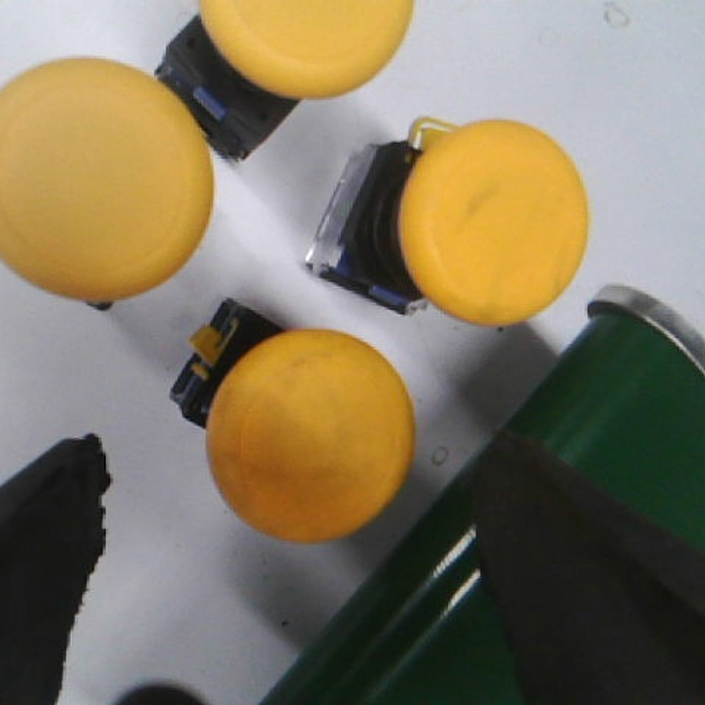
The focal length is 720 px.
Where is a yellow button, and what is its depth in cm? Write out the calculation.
Pixel: (90, 162)
Endpoints: (90, 59), (90, 300)
Span in pixels = 300 − 59 = 241 px
Actual span ≈ 3.8 cm
Distance from the camera = focal length × actual span ÷ span in pixels = 720 × 3.8 ÷ 241 = 11.4 cm
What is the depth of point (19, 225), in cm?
11.2
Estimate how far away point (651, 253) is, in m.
0.23
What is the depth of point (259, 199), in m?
0.20
